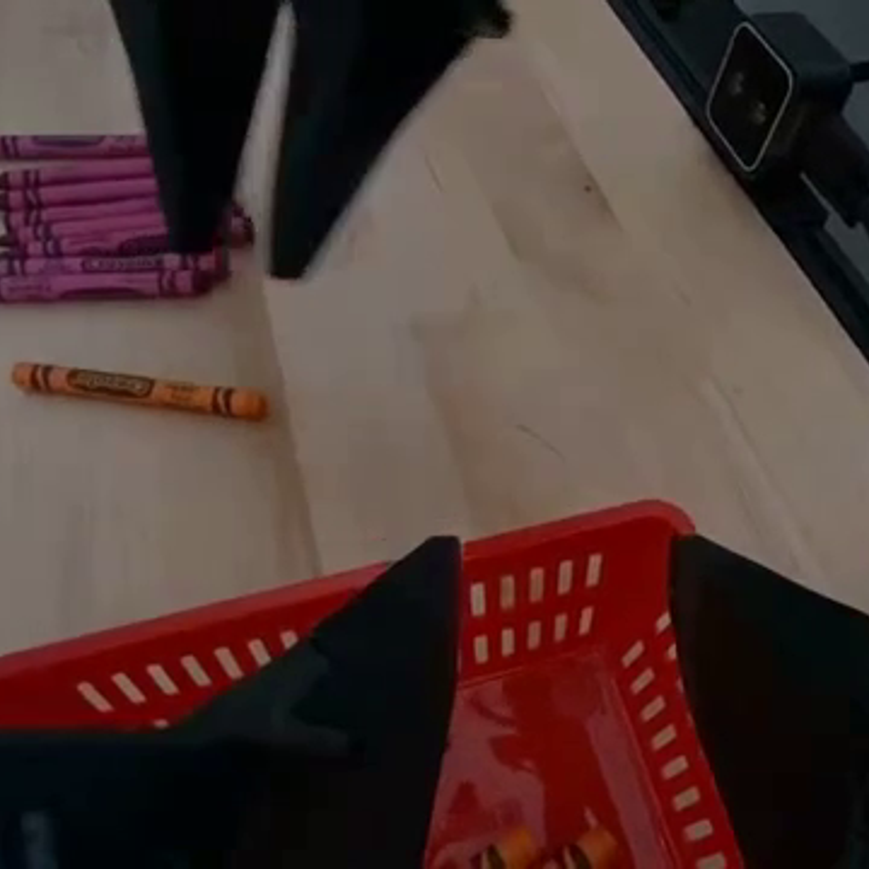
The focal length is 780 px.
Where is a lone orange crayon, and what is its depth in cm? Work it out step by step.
Pixel: (141, 389)
Edge pixels: (10, 374), (269, 407)
Span in the image = √((269 - 10)² + (407 - 374)²) = 261 px
True span ≈ 8.7 cm
Distance from the camera = focal length × true span / span in the image = 780 × 8.7 / 261 = 26.0 cm
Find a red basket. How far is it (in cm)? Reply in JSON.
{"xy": [527, 602], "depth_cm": 19.1}
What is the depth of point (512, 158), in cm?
33.0
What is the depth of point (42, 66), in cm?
35.4
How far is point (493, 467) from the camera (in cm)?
24.8
